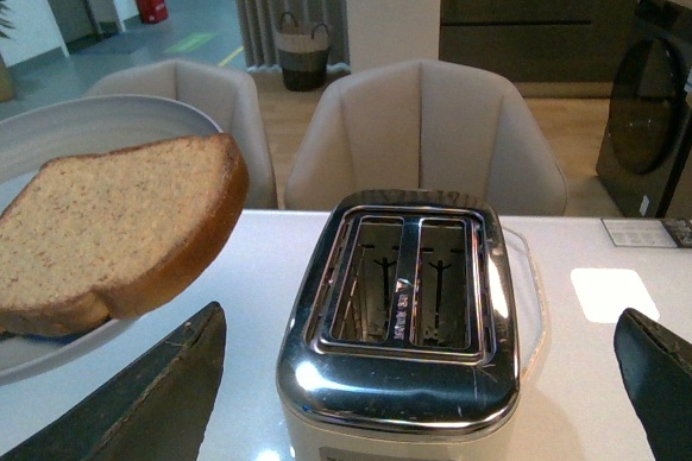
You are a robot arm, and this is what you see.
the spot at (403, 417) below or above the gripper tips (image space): below
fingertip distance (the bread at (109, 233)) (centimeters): 18.3
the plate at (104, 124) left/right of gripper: left
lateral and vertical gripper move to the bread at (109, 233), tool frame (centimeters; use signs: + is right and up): -13.6, -4.9
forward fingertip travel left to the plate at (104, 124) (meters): 0.225
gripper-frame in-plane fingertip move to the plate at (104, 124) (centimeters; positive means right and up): -19.2, -3.4
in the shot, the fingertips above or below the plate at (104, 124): below
